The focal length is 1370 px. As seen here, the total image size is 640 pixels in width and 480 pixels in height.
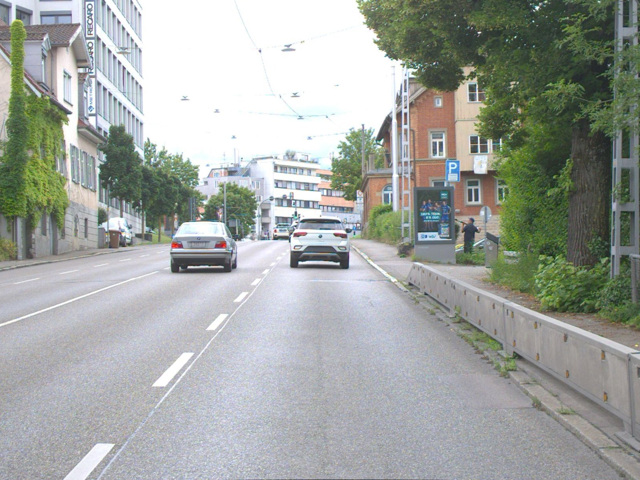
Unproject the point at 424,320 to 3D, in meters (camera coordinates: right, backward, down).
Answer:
(1.56, -20.41, 1.19)

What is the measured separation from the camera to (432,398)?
11.5m

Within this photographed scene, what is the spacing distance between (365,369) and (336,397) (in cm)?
221

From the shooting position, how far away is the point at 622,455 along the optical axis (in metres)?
8.62

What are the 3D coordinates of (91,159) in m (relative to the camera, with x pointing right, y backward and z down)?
(-11.51, -69.04, -4.05)

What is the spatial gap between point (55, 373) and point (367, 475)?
5.72 m

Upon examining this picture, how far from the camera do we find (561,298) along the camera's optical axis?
20267 millimetres

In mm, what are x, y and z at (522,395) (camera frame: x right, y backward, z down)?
(1748, -11814, 1335)

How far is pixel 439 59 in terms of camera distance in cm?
2386

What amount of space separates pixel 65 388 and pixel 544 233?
1957 cm

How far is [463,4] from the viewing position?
19.3 meters

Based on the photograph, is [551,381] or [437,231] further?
[437,231]

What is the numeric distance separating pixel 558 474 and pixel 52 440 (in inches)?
136

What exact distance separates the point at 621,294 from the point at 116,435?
10.7 meters

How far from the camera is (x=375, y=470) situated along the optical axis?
8336 mm

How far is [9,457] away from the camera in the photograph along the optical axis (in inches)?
337

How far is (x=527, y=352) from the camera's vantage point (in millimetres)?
14003

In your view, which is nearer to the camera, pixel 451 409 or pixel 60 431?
pixel 60 431

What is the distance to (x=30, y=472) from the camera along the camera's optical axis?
26.7ft

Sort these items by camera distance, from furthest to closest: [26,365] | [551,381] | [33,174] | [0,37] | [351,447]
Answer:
[0,37] > [33,174] > [26,365] > [551,381] > [351,447]

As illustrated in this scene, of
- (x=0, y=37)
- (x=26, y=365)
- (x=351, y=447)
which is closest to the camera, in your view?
(x=351, y=447)

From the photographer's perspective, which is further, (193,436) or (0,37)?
(0,37)

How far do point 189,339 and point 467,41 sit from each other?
8702 mm
